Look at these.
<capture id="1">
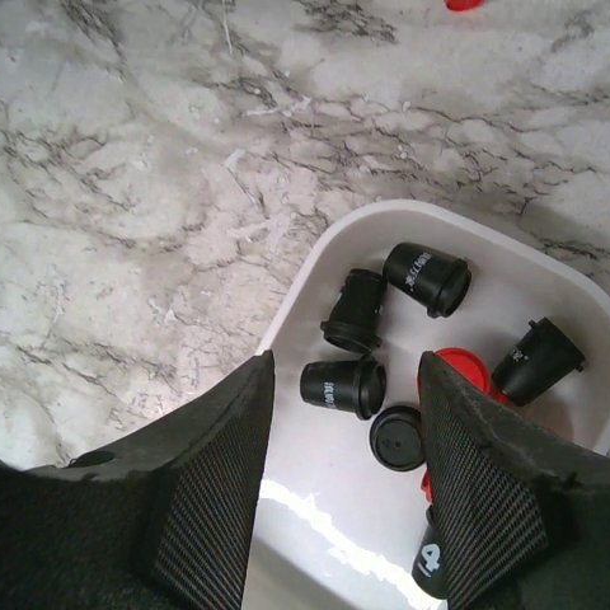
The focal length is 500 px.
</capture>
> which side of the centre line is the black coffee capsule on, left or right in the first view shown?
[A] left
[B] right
[B] right
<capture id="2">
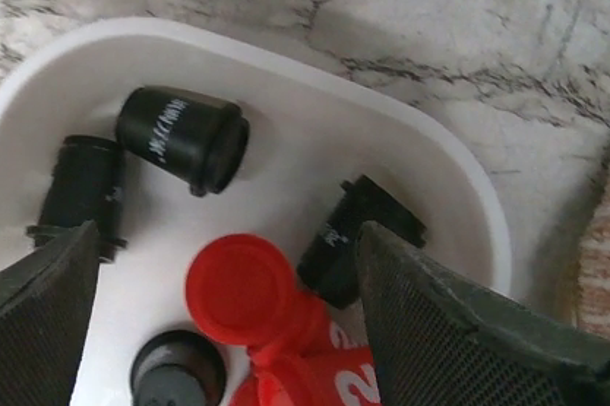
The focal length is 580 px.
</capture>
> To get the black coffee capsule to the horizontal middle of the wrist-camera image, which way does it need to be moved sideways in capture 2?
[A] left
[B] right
[B] right
